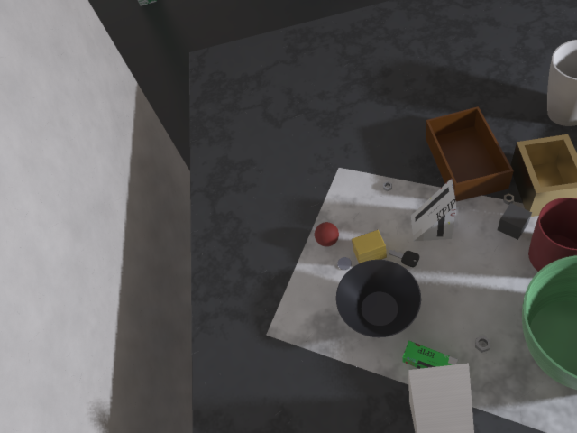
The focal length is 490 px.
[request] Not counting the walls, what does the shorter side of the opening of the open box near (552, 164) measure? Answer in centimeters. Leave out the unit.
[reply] 5.1
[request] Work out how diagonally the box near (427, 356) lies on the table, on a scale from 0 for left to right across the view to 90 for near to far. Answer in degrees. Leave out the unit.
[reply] 26
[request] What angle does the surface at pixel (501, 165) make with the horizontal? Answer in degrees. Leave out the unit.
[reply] 89
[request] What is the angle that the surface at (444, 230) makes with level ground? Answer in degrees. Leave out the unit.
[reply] 90
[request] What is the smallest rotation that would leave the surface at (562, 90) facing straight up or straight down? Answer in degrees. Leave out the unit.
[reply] 84
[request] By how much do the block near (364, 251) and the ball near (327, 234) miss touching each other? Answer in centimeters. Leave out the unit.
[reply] 2.4
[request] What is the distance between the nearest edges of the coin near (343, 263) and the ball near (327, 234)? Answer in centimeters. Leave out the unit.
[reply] 2.2
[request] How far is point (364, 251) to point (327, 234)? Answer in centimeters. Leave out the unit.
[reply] 6.0
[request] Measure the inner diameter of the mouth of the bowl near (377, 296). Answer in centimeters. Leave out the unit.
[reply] 10.1
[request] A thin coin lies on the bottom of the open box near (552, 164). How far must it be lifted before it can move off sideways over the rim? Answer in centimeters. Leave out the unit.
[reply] 4.9
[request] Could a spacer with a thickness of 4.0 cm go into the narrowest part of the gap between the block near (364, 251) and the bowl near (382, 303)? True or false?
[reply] false
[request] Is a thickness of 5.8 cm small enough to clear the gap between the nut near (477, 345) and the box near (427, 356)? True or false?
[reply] false
